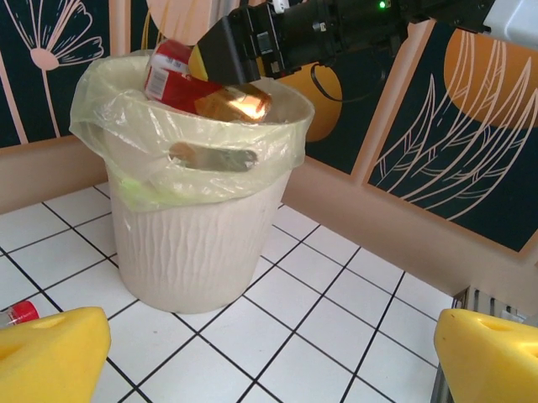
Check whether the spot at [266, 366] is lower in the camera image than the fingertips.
yes

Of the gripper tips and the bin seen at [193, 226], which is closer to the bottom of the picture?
the gripper tips

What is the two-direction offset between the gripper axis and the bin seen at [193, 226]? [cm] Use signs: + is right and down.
-8.3, 11.2

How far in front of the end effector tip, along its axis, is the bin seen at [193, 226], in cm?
24.6

